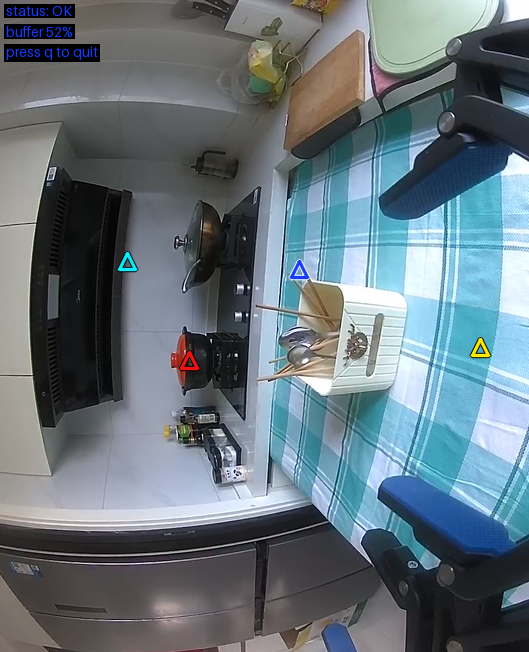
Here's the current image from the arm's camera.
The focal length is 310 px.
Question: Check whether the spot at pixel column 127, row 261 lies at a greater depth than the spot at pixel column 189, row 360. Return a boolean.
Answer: True

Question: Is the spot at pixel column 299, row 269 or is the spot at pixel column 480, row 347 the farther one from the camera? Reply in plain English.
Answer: I think the spot at pixel column 299, row 269.

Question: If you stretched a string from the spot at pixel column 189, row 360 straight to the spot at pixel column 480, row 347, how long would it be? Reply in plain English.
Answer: Close to 90.9 cm.

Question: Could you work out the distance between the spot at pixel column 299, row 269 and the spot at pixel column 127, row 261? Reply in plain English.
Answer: It comes to 84.6 cm.

